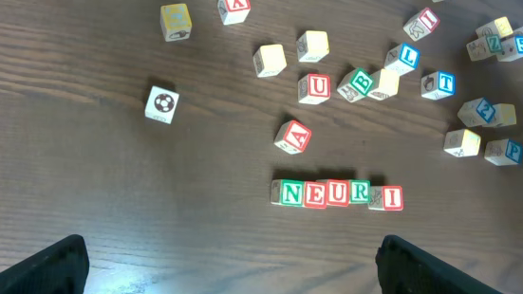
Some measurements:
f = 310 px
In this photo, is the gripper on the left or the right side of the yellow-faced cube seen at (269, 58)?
left
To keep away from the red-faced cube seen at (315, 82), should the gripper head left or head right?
left
